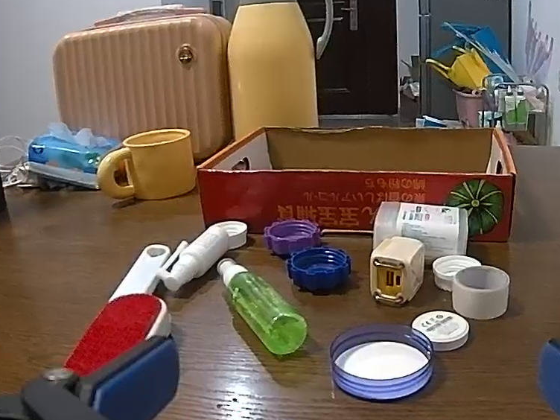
If this photo were rotated 90 degrees clockwise, would the green spray bottle at (263, 307) end up below or above the yellow charger cube at (395, 274)?
=> Above
Is it accurate to tell a viewer of this photo that the white nasal spray sits on the right side of the white bottle at (427, 229)?
=> No
If the aim is to nudge the white nasal spray so it ends up nearer the white bottle at (427, 229), should the gripper contact the white nasal spray on its right or left side from the camera's perspective?
=> Left
